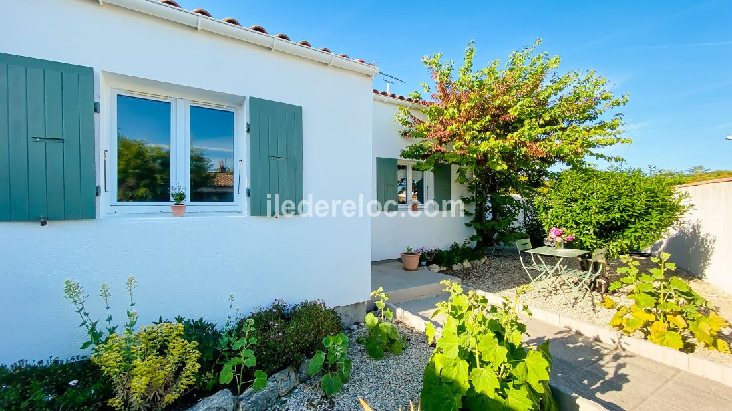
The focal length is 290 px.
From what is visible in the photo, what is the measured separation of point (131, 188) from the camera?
3152 mm

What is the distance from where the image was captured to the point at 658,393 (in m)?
2.67

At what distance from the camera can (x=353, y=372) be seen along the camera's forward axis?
10.2ft

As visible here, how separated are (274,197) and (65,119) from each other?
6.51 feet

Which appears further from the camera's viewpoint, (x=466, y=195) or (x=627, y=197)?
(x=466, y=195)

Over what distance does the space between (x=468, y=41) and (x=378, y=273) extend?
5861mm

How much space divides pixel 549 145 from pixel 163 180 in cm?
709

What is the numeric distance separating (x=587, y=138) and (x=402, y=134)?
411 cm

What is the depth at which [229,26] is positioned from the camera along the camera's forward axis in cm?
329

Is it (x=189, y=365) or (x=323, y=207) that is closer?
(x=189, y=365)

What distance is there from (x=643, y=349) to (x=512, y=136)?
4410mm

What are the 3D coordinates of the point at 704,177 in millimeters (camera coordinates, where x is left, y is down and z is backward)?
(-9755, -815, -8383)

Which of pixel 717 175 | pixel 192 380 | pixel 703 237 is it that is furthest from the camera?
pixel 717 175

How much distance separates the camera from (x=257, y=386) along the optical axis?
2.41 metres

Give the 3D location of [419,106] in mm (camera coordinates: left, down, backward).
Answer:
(-1425, -2628, -7734)

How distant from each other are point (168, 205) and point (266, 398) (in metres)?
2.31

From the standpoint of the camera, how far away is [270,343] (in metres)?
2.81

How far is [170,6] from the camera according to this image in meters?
2.96

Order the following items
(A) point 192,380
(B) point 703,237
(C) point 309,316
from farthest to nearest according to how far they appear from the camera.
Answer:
(B) point 703,237 → (C) point 309,316 → (A) point 192,380

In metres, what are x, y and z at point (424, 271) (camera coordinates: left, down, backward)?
(-1.33, 1.48, -6.57)

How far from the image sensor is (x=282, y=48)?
3.66 metres

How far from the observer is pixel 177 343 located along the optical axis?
2.33m
